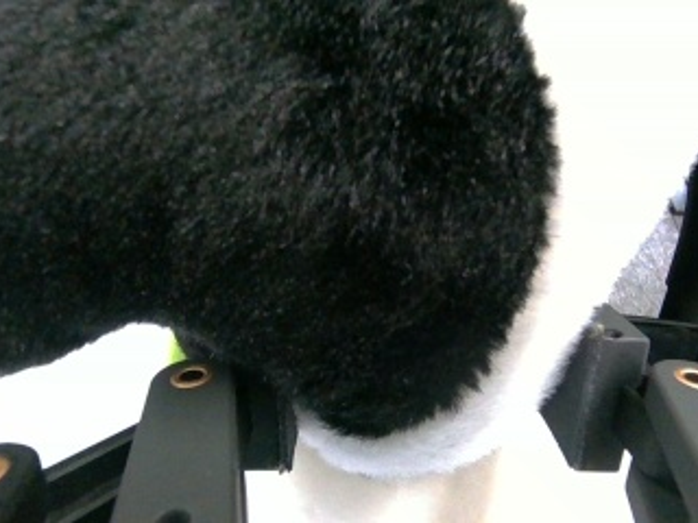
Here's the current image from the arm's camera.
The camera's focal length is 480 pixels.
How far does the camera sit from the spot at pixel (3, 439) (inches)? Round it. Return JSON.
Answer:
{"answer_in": 9}
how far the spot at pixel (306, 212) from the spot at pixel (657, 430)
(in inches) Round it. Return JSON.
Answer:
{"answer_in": 2}
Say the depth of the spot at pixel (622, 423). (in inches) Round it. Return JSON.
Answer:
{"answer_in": 3}
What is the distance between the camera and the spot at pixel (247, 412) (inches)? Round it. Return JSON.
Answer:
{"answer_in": 3}
